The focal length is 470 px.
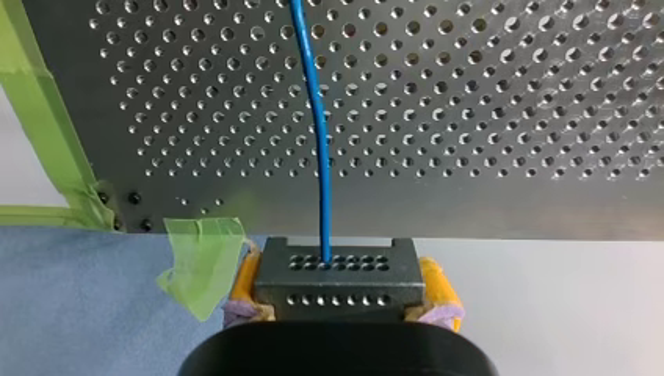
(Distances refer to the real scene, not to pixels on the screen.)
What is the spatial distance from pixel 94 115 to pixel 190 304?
16.6 cm

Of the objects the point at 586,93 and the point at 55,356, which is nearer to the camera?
the point at 586,93

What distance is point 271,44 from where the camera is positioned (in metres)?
0.313

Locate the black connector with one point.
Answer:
(337,274)

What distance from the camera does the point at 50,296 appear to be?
531mm

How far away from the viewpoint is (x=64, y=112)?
362 mm

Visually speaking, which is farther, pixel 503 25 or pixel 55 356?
pixel 55 356

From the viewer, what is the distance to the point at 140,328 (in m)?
0.549

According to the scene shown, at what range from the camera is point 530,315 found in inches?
18.22

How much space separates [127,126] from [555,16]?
0.307 m

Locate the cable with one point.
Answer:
(321, 141)

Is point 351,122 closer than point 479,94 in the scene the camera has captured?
No

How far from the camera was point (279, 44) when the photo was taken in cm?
31.2

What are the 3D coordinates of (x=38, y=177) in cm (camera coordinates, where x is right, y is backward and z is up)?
(-25.6, -41.1, 2.0)

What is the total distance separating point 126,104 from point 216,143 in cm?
7.2

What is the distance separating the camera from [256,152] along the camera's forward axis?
0.368m

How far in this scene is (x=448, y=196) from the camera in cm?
37.6

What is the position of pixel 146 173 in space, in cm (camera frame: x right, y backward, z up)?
(-15.5, -39.1, 2.3)

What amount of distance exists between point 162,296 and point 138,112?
0.256 metres
